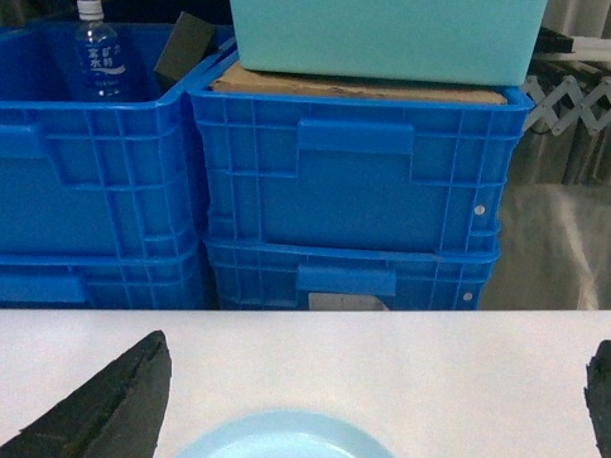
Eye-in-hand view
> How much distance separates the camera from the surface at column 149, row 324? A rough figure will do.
Approximately 50 cm.
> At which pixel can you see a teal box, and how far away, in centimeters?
column 388, row 19, 48 cm
